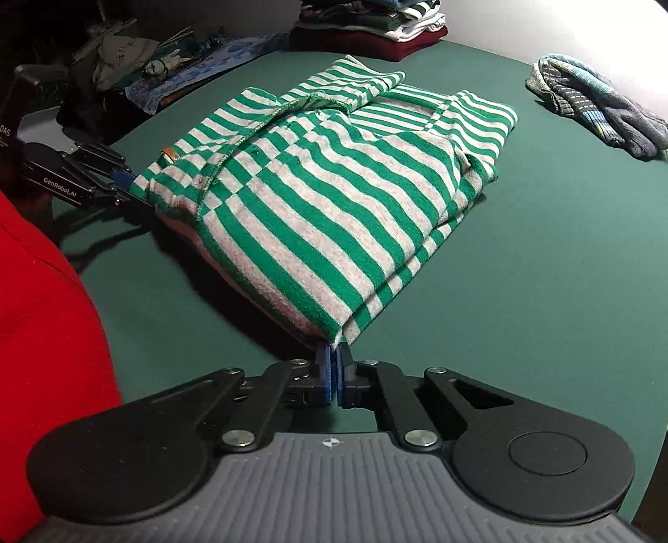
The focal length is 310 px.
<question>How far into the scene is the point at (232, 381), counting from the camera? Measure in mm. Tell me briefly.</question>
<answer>81 mm, roughly.</answer>
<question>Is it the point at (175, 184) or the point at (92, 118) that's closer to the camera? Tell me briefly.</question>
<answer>Going with the point at (175, 184).</answer>
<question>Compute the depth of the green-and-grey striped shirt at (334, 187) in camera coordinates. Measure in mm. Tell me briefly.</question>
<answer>About 191 mm.</answer>
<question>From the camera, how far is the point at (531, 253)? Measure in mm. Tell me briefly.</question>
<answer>194 mm.</answer>
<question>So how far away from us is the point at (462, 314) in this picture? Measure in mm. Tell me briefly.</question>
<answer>Approximately 178 mm.</answer>
